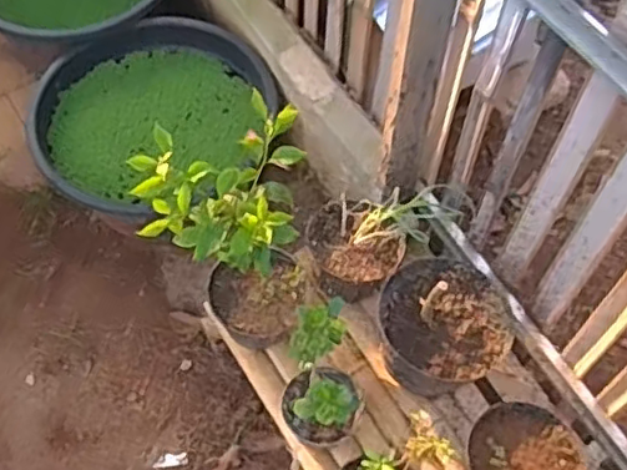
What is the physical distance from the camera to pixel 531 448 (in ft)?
3.790

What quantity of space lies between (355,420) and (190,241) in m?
0.394

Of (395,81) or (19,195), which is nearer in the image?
(395,81)

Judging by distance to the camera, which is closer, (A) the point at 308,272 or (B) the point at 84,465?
(A) the point at 308,272

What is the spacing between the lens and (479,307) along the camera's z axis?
4.182 feet

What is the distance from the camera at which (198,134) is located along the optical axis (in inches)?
68.93

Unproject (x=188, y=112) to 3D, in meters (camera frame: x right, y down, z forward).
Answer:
(-0.294, -0.288, 1.778)

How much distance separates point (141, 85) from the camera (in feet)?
5.967

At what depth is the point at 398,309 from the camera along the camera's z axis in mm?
1263

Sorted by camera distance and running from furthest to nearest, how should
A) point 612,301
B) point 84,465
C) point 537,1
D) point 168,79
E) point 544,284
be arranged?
point 168,79
point 84,465
point 544,284
point 612,301
point 537,1

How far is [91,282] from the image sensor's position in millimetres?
1747

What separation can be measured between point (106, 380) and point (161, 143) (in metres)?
0.681

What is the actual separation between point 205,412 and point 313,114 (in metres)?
0.671

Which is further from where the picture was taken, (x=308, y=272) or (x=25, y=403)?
(x=25, y=403)

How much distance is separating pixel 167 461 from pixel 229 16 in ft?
3.465

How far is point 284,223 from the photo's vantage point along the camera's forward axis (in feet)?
3.707

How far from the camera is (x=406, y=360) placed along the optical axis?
1.212 meters

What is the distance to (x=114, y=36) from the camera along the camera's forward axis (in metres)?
1.861

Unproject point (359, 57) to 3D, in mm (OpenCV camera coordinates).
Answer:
(97, -374, 1613)

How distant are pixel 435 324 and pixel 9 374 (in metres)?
0.952

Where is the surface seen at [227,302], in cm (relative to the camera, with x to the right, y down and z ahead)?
(-14.8, 11.6, 129.0)

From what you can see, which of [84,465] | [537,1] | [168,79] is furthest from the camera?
[168,79]

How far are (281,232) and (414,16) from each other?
14.93 inches
